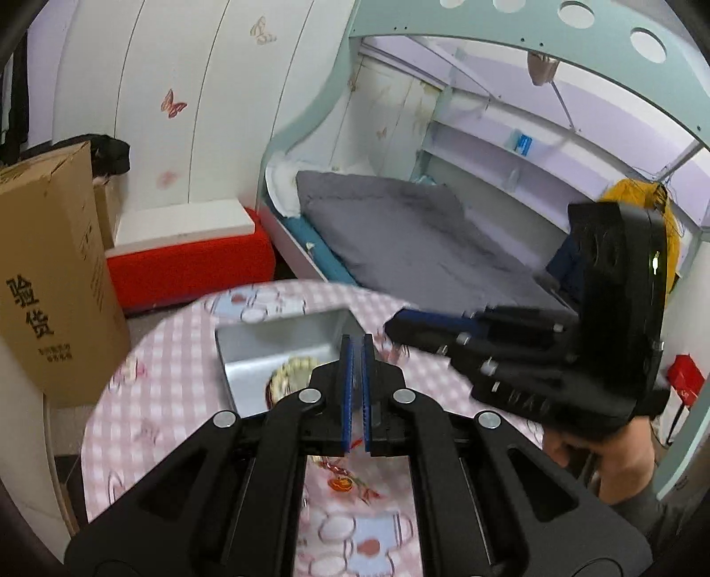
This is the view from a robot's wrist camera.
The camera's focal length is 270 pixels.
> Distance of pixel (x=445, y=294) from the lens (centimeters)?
The camera is 86.8 centimeters from pixel (x=445, y=294).
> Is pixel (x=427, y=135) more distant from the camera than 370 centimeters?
nope
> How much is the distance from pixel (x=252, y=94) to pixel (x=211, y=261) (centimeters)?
My estimate is 77.6 centimeters.
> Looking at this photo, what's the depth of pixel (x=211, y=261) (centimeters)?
Estimated at 101.7 centimeters.
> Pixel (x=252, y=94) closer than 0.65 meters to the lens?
nope
